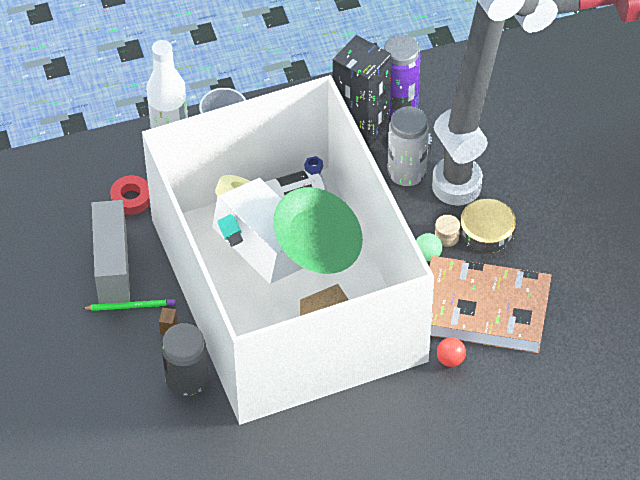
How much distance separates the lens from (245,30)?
14.823 feet

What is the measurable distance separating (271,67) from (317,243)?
136.7cm

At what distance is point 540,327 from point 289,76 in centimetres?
137.8

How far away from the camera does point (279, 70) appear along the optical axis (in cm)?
445.2

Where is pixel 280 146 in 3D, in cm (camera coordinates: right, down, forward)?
(-6.1, -14.5, 333.2)

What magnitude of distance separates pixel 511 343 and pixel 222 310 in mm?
476

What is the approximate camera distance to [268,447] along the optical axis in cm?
312.4

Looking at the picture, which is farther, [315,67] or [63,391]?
[315,67]

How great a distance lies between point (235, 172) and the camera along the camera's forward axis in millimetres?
3340

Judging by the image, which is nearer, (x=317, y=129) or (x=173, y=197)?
(x=173, y=197)

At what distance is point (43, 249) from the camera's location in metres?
3.335

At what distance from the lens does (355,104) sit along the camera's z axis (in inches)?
132.85

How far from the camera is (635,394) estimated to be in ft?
10.411

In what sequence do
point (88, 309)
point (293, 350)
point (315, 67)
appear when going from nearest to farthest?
point (293, 350)
point (88, 309)
point (315, 67)

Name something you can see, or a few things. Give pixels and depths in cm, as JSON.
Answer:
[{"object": "ball", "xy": [429, 245], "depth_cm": 328.5}, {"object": "jar", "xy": [404, 71], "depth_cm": 337.7}]

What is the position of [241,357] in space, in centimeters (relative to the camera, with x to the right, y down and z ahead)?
(-11.0, 16.4, 300.7)

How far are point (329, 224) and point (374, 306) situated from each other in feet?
0.618

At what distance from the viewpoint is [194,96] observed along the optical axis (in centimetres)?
441.3
